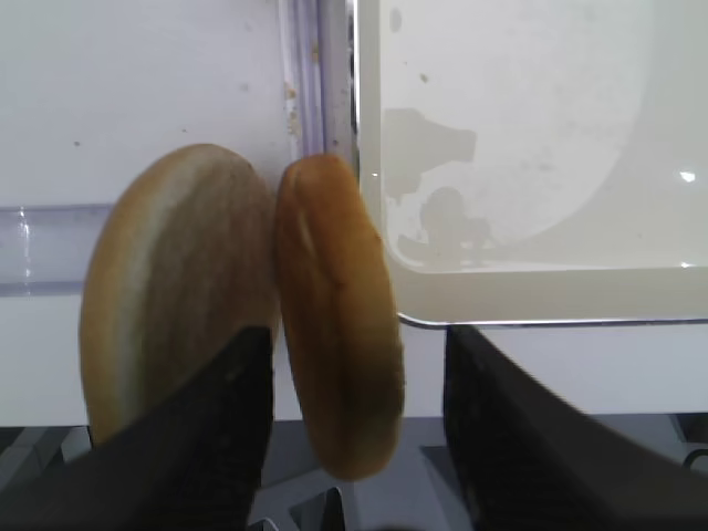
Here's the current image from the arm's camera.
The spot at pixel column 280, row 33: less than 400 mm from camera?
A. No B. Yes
B. Yes

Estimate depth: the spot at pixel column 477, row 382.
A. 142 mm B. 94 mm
B. 94 mm

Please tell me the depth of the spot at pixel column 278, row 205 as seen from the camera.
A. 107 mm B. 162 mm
B. 162 mm

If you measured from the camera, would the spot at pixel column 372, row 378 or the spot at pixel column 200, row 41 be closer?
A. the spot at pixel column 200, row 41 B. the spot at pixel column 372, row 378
B. the spot at pixel column 372, row 378

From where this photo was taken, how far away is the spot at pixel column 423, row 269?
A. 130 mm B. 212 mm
B. 212 mm

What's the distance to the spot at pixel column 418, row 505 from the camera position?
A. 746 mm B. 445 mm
B. 445 mm

